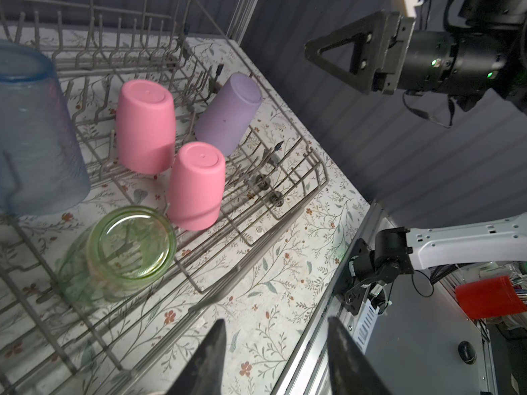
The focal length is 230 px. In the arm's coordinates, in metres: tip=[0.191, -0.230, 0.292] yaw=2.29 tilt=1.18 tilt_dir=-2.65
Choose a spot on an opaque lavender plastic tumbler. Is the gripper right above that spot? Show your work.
Opaque lavender plastic tumbler: at (223, 122)
Going straight down, the gripper lands at: (166, 370)
Offset right in the image ≈ -0.015 m, ignoring height (the point only appears right of the landing spot because of the viewpoint)
Offset up in the image ≈ 0.316 m
Image right, in the arm's axes = (cos(yaw), sin(yaw)) = (cos(2.29), sin(2.29)) = (-0.659, 0.752)
Image up, in the arm's axes = (-sin(yaw), cos(yaw)) = (-0.752, -0.659)
Move = offset right · image right + offset up · image up = -0.015 · (-0.659, 0.752) + 0.316 · (-0.752, -0.659) = (-0.228, -0.220) m
Target = tip + move = (0.191, -0.230) + (-0.228, -0.220) = (-0.037, -0.450) m
Length of the move = √((-0.228)² + (-0.220)²) = 0.317 m
Lined up (within 0.02 m)? 0.317 ≥ 0.02, so no
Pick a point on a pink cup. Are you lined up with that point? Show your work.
Pink cup: at (145, 118)
Going straight down, the gripper lands at: (166, 370)
Offset right in the image ≈ -0.112 m
Offset up in the image ≈ 0.235 m
Image right, in the arm's axes = (cos(yaw), sin(yaw)) = (cos(2.29), sin(2.29)) = (-0.659, 0.752)
Image up, in the arm's axes = (-sin(yaw), cos(yaw)) = (-0.752, -0.659)
Move = offset right · image right + offset up · image up = -0.112 · (-0.659, 0.752) + 0.235 · (-0.752, -0.659) = (-0.103, -0.239) m
Target = tip + move = (0.191, -0.230) + (-0.103, -0.239) = (0.088, -0.469) m
Length of the move = √((-0.103)² + (-0.239)²) = 0.260 m
Lined up (within 0.02 m)? 0.260 ≥ 0.02, so no
